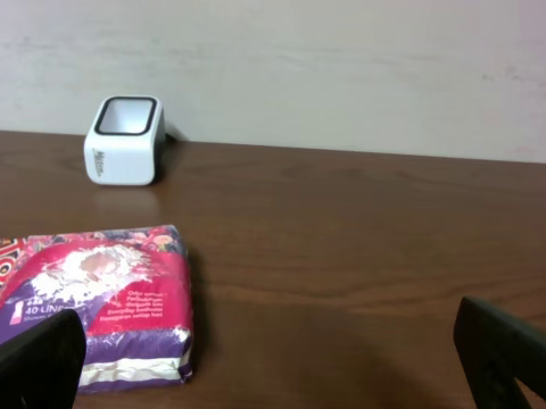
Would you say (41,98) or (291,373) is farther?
(41,98)

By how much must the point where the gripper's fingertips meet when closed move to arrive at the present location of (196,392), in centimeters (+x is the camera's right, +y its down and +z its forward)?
(-4.9, 9.3, 15.3)

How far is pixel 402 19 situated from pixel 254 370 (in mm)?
487

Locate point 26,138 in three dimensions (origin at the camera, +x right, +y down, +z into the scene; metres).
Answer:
(-0.411, -0.111, 0.596)

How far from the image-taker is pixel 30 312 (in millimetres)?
224

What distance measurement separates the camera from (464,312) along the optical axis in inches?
3.68

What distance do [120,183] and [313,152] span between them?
296 mm

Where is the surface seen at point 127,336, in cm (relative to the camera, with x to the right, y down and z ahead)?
(-8.7, 8.0, 21.9)

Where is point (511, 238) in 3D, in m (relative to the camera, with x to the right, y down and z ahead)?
(0.270, 0.038, 0.425)

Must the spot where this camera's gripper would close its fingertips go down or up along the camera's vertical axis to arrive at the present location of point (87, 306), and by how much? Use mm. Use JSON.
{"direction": "down", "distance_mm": 30}

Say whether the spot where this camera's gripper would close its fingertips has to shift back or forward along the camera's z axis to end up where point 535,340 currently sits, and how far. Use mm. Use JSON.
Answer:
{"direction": "back", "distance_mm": 23}

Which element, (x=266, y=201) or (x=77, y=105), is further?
(x=77, y=105)

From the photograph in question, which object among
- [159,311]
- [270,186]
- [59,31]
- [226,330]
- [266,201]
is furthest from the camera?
[59,31]

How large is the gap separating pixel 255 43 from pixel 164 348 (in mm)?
450

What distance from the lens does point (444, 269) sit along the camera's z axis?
37.1 cm

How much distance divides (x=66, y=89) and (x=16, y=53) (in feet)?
0.28

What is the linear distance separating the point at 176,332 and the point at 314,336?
0.12 metres

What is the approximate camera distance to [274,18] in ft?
1.70

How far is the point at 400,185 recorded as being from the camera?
519mm

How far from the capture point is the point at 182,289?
0.838ft

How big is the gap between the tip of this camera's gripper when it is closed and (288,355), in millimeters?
199

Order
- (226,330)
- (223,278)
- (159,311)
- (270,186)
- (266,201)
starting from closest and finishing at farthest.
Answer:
(159,311) < (226,330) < (223,278) < (266,201) < (270,186)

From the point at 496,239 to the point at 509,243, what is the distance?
0.041ft

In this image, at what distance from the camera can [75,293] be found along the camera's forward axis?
0.23m

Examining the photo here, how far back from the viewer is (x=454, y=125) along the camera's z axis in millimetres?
580

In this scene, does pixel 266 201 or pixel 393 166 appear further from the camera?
pixel 393 166

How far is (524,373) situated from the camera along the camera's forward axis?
2.88 inches
